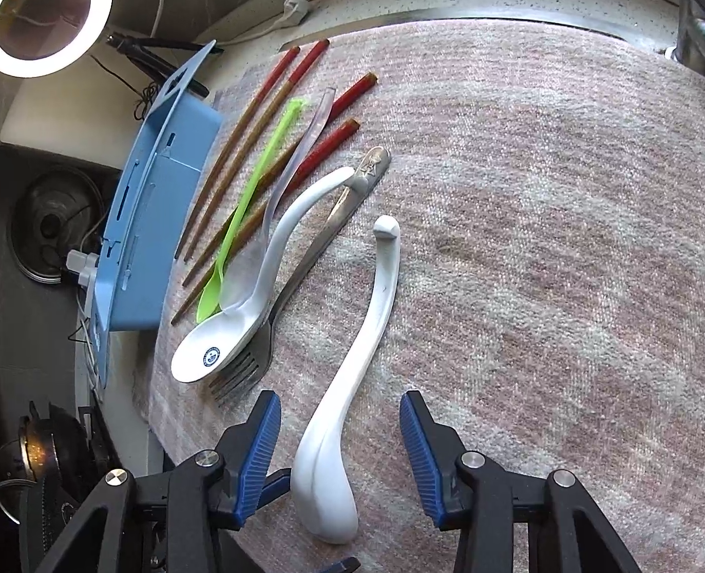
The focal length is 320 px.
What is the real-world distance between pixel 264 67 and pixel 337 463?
32.1 centimetres

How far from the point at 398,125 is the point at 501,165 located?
61 millimetres

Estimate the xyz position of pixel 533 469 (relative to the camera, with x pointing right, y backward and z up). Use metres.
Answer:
(0.069, -0.089, -0.066)

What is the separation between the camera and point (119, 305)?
245mm

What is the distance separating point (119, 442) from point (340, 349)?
61.0cm

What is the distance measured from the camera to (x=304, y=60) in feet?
0.649

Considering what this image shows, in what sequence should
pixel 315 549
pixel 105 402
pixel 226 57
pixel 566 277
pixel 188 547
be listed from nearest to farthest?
pixel 188 547 < pixel 566 277 < pixel 315 549 < pixel 226 57 < pixel 105 402

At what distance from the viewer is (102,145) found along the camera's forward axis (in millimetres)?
409

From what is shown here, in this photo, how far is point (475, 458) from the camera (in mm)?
73

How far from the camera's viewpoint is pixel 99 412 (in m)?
0.559

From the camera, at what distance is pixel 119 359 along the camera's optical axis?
0.444m

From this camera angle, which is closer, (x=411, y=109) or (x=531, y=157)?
(x=531, y=157)

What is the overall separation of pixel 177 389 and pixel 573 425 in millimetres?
285

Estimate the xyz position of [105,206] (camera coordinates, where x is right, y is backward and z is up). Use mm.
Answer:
(-612, -598, 220)

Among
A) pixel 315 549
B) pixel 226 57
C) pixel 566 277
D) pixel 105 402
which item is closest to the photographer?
pixel 566 277

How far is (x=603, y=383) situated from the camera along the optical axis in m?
0.082

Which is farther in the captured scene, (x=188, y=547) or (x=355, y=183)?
(x=355, y=183)

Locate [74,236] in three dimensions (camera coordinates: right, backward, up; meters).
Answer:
(-0.684, -0.554, 0.145)

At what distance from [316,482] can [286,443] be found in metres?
0.055

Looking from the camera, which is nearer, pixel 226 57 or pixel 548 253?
pixel 548 253

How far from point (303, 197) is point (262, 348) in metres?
0.092

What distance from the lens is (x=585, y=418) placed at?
0.083 m

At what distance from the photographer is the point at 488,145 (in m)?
0.121
